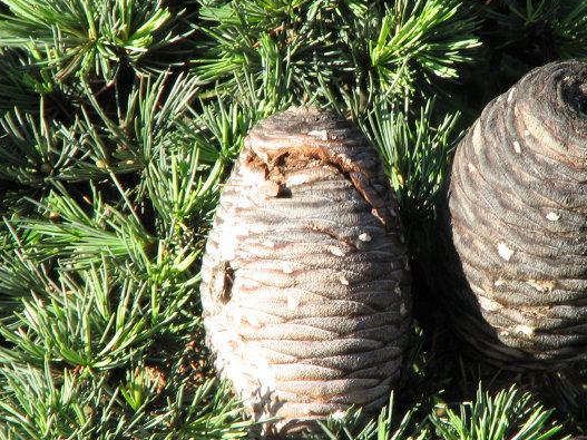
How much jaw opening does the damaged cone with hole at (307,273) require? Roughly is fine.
Around 5 centimetres
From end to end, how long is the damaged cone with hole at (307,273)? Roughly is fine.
Around 8 centimetres
